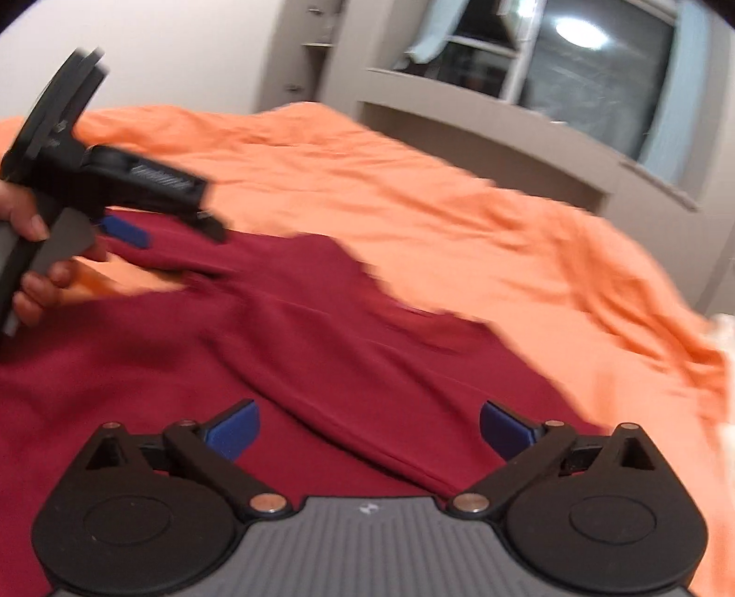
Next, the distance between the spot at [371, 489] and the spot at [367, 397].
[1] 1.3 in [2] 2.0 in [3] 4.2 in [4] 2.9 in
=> 4
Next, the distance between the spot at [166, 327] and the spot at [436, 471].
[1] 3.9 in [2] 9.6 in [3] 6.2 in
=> 2
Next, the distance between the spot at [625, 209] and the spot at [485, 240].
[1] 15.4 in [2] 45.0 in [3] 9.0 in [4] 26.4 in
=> 2
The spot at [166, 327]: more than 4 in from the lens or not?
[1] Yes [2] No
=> 1
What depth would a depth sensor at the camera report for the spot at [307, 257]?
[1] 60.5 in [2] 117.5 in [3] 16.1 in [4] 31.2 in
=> 3
